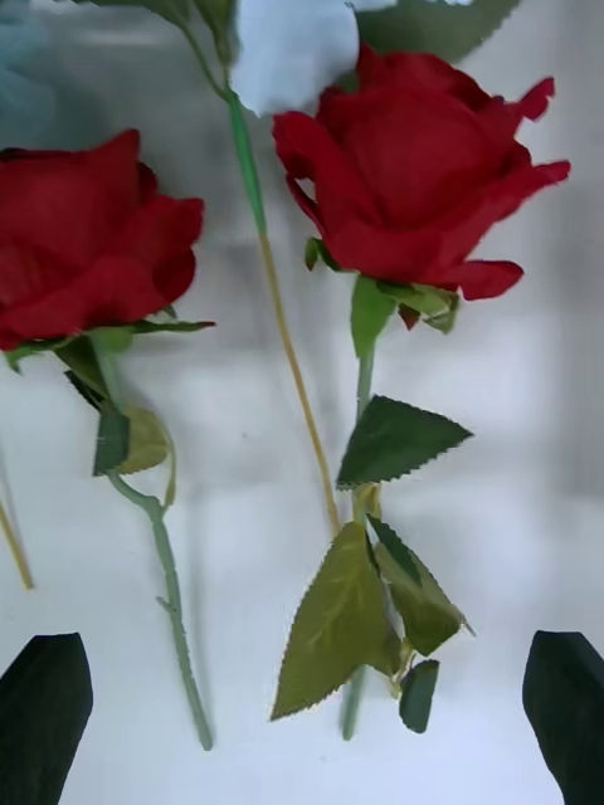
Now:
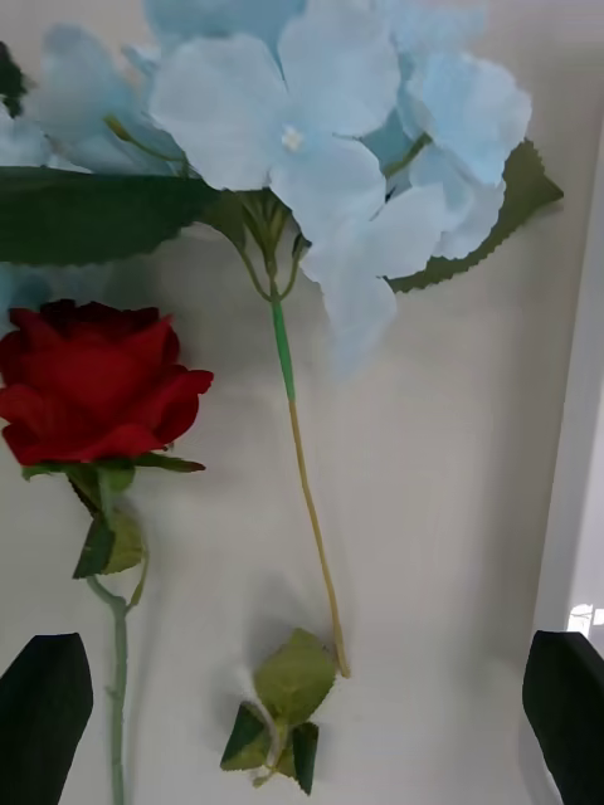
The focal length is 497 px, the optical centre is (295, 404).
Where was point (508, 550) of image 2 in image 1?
[580, 368]
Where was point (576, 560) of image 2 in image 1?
out of view
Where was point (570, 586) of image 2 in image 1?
out of view
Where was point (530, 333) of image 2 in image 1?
[576, 88]
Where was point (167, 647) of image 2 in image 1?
[215, 547]
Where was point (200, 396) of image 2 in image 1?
[195, 253]
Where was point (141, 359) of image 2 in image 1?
[109, 184]
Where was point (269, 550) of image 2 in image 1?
[306, 419]
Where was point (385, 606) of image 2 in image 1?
[446, 460]
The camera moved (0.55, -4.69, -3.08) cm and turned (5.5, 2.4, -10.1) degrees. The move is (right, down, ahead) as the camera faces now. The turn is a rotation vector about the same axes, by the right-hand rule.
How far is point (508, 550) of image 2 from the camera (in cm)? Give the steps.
Match in image 1: (580, 368)
Lens distortion: small
Without the rotation = (580, 368) rotated by (-5.5, -2.4, 10.1) degrees = (551, 463)
Shift in y = 463 - 550 = -87 px
Pixels from centre = 463 - 404 = 59 px
Depth = (focal length * move down - pixels from centre * move ahead) / shift = (497 * (-4.69) - 59 * (-3.08)) / (-87) = (-2330.93 - (-181.72)) / (-87) = -2149.21 / (-87) = 24.7 cm
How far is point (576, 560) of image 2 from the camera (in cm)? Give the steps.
Match in image 1: out of view, so can't triangulate
Depth ~ 23.6 cm
